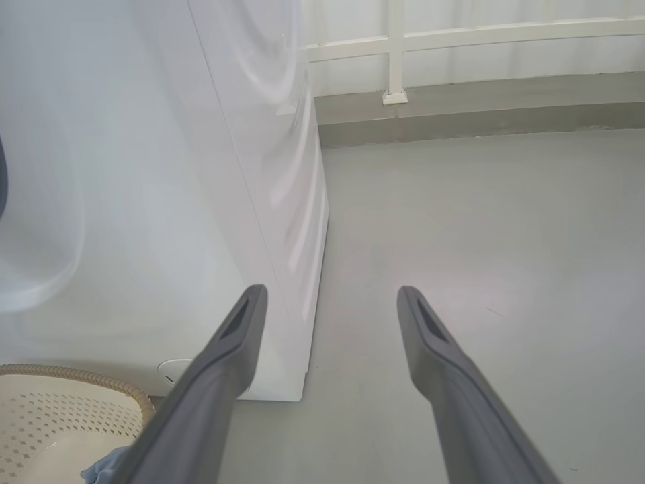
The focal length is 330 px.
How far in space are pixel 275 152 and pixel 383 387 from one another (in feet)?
1.10

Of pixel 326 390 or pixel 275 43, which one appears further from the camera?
pixel 326 390

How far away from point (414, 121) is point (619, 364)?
2.564 ft

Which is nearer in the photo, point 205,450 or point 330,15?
point 205,450

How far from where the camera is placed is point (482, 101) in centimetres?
101.2

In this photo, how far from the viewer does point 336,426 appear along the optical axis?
0.41 meters

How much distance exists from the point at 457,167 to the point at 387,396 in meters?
0.65

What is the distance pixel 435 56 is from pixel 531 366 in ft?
3.36

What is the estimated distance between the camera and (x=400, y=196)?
0.80 metres

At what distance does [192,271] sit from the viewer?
0.862 ft

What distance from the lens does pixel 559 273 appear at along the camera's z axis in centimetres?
55.2

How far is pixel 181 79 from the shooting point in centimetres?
18.6

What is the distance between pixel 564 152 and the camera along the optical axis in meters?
0.85

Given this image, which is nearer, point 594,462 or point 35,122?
point 35,122

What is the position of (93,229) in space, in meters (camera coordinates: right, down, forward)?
(-0.168, -0.009, 0.242)

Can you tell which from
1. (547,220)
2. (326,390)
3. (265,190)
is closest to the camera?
(265,190)

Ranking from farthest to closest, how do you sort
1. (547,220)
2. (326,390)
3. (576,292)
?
1. (547,220)
2. (576,292)
3. (326,390)

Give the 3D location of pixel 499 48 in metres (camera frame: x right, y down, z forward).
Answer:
(0.559, -0.612, 1.070)

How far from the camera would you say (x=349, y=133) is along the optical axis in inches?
40.71

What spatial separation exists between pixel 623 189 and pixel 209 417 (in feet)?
3.10

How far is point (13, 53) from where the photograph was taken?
185mm

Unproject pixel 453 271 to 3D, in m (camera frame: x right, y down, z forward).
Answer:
(0.236, 0.052, 0.591)

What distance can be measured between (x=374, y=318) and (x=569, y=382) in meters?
0.27
